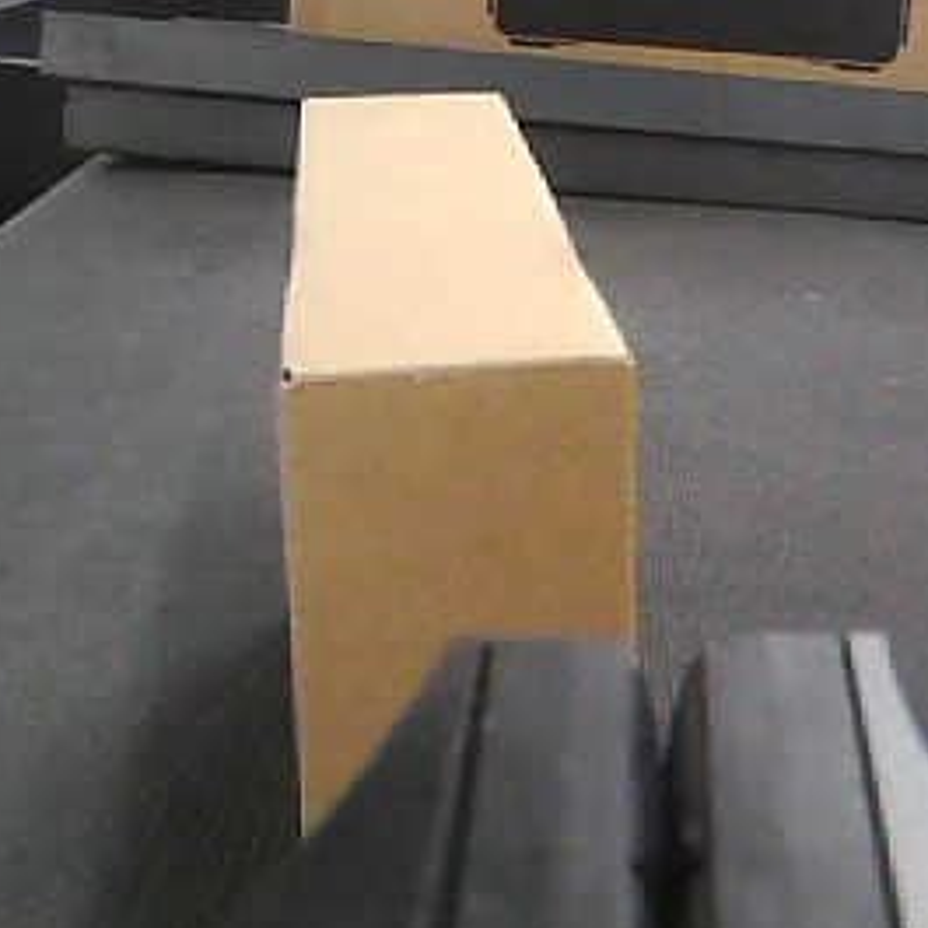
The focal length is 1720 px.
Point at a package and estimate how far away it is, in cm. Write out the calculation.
Location: (453, 439)
Edges: (281, 464), (635, 464)
Apparent span = 635 - 281 = 354 px
True span ≈ 5.5 cm
Distance from the camera = focal length * true span / apparent span = 1720 * 5.5 / 354 = 26.7 cm
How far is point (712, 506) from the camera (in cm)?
59.4
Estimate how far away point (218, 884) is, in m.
0.373
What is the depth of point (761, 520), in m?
0.588
